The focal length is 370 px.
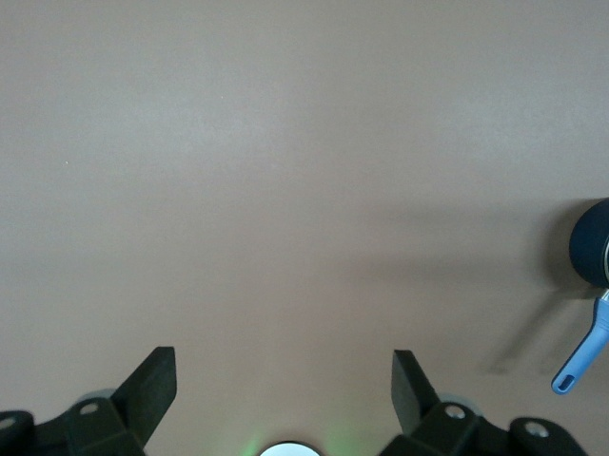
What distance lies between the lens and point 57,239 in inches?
25.23

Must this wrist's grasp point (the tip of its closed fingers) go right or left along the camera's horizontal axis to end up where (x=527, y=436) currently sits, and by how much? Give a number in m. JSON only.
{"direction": "right", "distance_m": 0.067}

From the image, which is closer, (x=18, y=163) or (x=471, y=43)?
(x=471, y=43)

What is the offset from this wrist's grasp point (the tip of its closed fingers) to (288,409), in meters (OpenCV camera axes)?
(-0.025, 0.272, 0.525)

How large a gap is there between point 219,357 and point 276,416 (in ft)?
0.519

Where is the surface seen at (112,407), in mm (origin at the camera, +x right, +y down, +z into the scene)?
(-59, 53, 111)

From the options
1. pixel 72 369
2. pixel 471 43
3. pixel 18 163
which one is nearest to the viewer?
pixel 471 43

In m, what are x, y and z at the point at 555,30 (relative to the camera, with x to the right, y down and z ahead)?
(0.381, -0.310, 0.563)

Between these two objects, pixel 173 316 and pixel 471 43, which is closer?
pixel 471 43

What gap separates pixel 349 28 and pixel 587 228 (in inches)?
19.42

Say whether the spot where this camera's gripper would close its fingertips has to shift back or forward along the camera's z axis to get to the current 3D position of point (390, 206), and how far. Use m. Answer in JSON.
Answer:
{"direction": "forward", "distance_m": 0.452}

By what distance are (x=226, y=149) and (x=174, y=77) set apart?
0.458 ft

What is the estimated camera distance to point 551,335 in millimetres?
650

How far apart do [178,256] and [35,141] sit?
30.2 cm

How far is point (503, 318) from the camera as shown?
0.647 m

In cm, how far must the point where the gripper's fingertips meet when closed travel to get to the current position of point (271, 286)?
48.6

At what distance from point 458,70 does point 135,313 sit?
0.684m

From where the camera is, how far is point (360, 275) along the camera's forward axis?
639 millimetres

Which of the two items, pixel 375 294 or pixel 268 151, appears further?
pixel 375 294

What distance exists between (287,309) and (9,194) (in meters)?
0.519

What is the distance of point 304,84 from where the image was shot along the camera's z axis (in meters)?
0.585

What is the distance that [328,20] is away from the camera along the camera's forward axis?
1.861 feet

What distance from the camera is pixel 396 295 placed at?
0.644m

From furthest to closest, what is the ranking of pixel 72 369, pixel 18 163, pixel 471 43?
pixel 72 369 → pixel 18 163 → pixel 471 43

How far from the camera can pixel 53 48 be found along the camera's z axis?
0.584m

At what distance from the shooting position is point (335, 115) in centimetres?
59.3

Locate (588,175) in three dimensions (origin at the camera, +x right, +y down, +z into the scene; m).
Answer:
(0.462, -0.093, 0.600)
